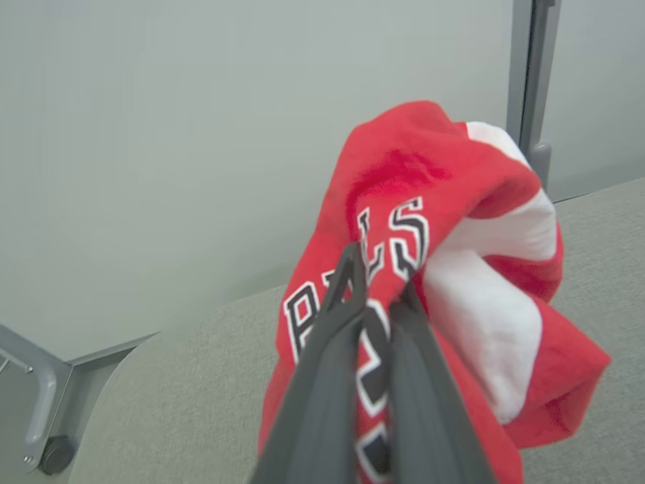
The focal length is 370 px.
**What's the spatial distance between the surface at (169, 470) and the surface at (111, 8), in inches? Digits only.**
17.9

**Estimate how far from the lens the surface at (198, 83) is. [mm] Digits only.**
477

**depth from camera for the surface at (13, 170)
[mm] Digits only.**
532

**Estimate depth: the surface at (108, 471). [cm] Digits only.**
32.9

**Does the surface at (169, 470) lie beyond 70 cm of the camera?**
Nope.

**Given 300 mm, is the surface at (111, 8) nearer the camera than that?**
Nope.

